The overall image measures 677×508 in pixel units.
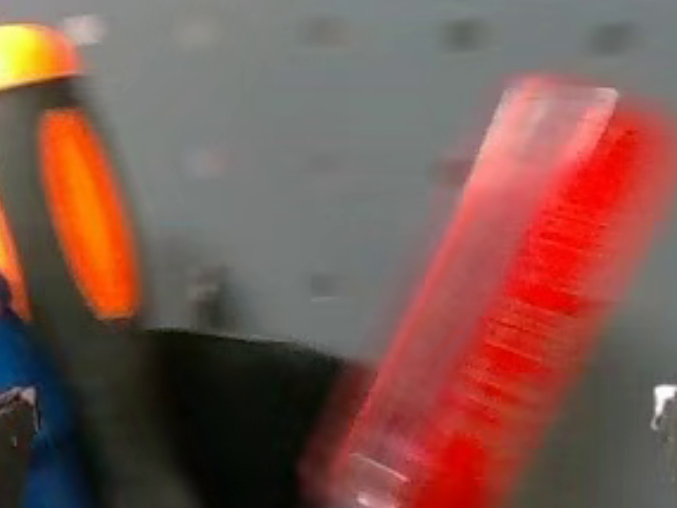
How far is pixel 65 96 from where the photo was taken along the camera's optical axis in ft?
0.463

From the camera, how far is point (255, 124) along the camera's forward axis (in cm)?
19.8

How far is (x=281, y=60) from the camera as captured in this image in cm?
19.2

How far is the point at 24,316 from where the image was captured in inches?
5.45

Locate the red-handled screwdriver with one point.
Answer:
(485,359)

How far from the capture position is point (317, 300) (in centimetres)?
21.0

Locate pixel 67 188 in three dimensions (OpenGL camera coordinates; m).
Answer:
(-0.041, 0.010, -0.140)

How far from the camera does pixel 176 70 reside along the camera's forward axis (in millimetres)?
198

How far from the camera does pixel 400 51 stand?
7.35 inches

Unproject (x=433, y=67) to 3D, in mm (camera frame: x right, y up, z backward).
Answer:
(18, 36, -186)

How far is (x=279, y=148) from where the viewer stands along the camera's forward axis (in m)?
0.199

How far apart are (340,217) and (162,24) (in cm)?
5.4

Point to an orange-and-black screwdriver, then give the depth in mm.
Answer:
[48,267], 139 mm
